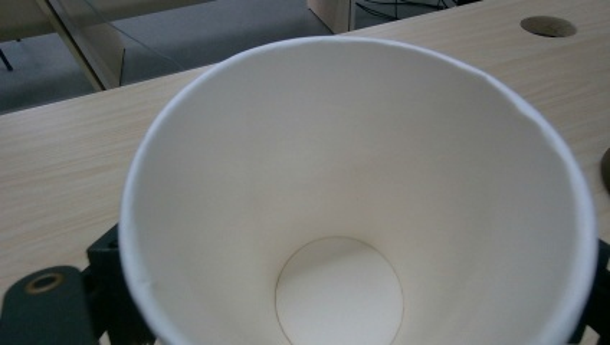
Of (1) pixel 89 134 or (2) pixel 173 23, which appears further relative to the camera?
(2) pixel 173 23

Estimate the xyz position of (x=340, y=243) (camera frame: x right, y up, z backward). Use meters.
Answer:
(0.019, -0.038, -0.169)

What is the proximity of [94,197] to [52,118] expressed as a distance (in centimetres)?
11.9

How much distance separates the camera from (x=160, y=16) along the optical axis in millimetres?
1886

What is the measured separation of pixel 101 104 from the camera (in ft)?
0.92

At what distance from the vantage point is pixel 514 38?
1.004 feet

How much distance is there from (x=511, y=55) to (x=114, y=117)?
0.36 m

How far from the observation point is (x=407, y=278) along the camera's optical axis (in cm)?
13.7

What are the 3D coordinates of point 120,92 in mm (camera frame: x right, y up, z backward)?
(-173, 75, -290)

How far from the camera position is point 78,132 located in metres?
0.25

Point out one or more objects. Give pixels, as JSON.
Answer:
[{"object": "cup", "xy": [360, 200]}]

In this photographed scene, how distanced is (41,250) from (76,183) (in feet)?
0.17

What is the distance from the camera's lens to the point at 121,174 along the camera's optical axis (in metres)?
0.22

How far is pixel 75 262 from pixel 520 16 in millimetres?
453

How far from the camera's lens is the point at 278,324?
135 mm

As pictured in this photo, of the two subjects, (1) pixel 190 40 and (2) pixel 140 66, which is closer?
(2) pixel 140 66

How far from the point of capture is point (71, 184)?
0.705 feet

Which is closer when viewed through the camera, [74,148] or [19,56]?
[74,148]
